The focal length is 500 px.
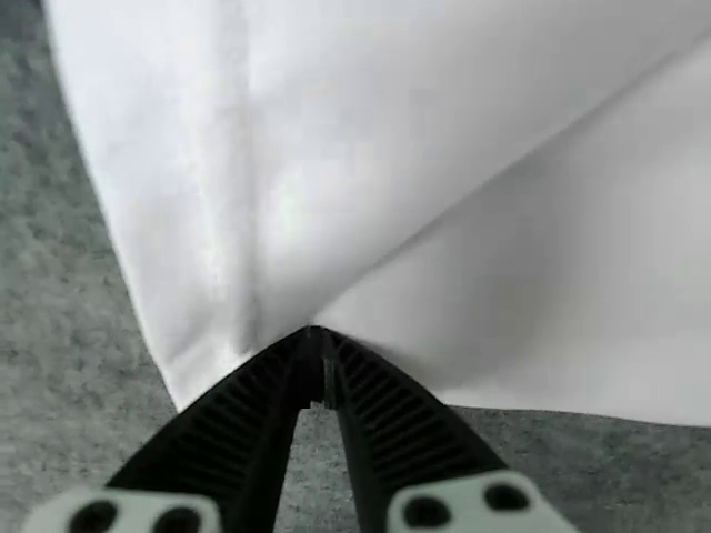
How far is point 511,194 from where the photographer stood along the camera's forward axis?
11.7 centimetres

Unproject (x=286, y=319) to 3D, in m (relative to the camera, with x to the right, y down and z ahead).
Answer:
(-0.015, 0.016, 0.133)

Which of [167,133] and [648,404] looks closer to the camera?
[167,133]

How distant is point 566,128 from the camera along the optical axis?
11.0 centimetres

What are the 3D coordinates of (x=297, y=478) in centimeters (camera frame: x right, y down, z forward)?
(-1.6, 7.6, 17.6)

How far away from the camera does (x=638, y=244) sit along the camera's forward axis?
12.0cm

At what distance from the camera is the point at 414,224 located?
0.394ft

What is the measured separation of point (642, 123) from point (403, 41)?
0.05m

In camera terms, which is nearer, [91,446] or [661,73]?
[661,73]

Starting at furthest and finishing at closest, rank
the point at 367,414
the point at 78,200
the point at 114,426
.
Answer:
the point at 114,426
the point at 78,200
the point at 367,414

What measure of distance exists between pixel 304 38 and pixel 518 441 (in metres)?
0.14

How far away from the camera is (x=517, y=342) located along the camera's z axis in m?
0.13

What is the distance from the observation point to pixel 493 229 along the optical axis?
120 millimetres

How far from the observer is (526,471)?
17.6 centimetres

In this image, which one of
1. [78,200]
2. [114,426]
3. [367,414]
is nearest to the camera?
[367,414]

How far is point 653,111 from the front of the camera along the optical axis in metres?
0.11

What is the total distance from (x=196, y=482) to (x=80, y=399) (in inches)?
3.75

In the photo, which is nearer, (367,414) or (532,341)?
(367,414)

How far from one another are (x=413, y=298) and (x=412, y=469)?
0.05m

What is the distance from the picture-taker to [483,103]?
0.11 metres

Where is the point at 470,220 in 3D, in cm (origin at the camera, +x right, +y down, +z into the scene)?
(3.0, -0.9, 12.0)

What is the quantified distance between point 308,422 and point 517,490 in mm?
92

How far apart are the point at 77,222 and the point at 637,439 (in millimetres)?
180
